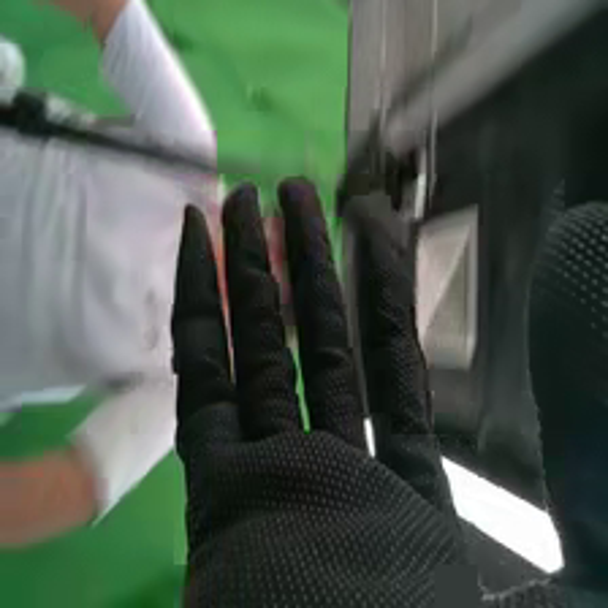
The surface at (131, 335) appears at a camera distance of 70.1 centimeters.
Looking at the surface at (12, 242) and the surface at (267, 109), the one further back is the surface at (267, 109).
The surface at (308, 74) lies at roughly 154.3 centimeters from the camera.
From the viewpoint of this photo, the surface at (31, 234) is 64.5 centimeters away.
